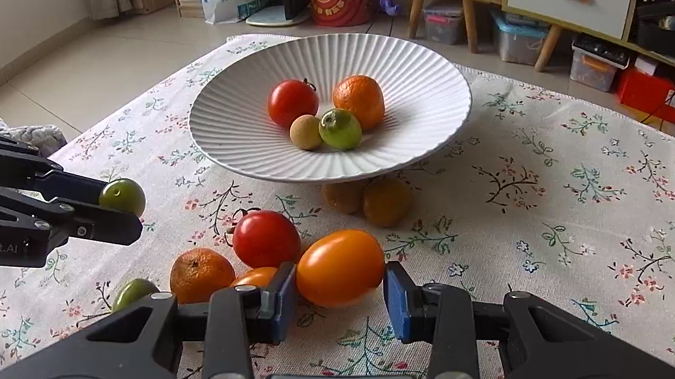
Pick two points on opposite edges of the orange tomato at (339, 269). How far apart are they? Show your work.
True size ≈ 2.7 cm
Edge pixels: (323, 237), (355, 301)
Apparent size = √((355 − 323)² + (301 − 237)²) = 72 px
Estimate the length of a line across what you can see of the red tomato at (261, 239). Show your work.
True size ≈ 3.7 cm
Edge pixels: (231, 240), (299, 238)
Apparent size = √((299 − 231)² + (240 − 238)²) = 68 px
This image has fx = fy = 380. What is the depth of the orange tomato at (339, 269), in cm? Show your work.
Distance = focal length × true size / apparent size = 380 × 2.7 / 72 = 14.2 cm
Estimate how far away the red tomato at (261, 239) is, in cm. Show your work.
Distance = focal length × true size / apparent size = 380 × 3.7 / 68 = 20.7 cm
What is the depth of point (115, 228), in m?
0.168
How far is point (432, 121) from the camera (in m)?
0.253
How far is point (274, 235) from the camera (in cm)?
19.6
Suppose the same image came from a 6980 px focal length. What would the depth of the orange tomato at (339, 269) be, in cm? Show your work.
Distance = focal length × true size / apparent size = 6980 × 2.7 / 72 = 261.8 cm
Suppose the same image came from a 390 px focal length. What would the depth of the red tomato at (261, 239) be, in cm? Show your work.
Distance = focal length × true size / apparent size = 390 × 3.7 / 68 = 21.2 cm
